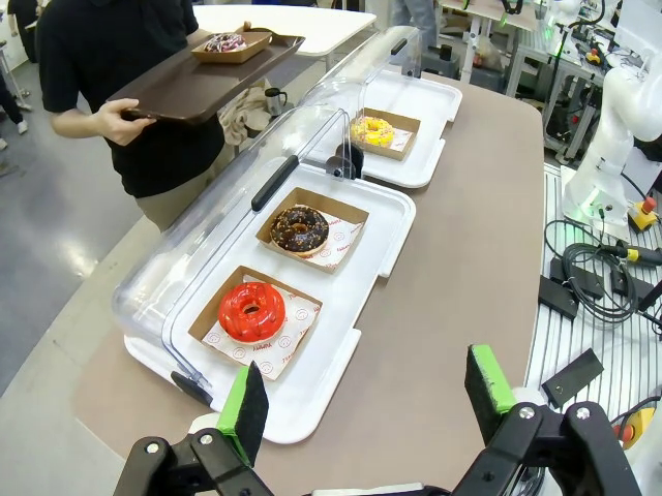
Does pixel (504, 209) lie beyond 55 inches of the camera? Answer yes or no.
no
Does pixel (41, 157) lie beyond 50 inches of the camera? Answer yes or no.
yes
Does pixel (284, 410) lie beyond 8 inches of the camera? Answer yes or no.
yes
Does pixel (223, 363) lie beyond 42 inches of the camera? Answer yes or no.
no
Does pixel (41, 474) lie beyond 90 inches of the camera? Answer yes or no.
no
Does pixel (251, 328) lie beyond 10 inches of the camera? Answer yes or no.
yes
